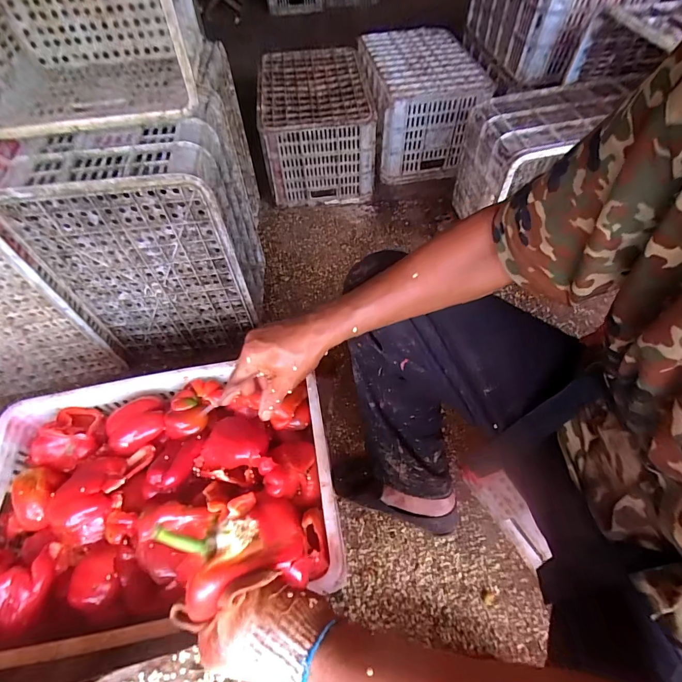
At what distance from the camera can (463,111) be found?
1.25 meters

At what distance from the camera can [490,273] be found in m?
0.41

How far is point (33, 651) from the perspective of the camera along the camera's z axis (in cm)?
45.2

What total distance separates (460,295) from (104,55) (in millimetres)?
824

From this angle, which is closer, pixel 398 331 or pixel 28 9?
pixel 398 331

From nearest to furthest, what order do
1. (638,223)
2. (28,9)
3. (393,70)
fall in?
(638,223), (28,9), (393,70)

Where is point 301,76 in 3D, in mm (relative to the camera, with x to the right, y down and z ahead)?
(-131, -874, 1262)

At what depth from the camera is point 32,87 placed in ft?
2.17

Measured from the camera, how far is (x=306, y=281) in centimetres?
113.2

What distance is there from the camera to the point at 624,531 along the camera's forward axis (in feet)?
1.04

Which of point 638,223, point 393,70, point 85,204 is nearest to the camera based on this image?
point 638,223

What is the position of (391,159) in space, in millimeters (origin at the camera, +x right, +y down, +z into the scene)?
(173, -616, 1296)

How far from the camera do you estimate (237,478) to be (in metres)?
0.56

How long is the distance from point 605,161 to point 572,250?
0.238 feet

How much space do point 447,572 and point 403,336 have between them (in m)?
0.51

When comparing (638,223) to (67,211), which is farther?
(67,211)

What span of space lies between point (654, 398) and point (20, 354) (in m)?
1.08

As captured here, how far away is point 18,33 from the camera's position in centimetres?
68.5

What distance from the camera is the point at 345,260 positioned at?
1.18m

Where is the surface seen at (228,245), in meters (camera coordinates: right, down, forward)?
(-0.209, -0.177, 0.708)

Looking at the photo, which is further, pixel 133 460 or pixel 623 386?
pixel 133 460

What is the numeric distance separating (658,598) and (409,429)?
359mm

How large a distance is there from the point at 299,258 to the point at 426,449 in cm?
74.4
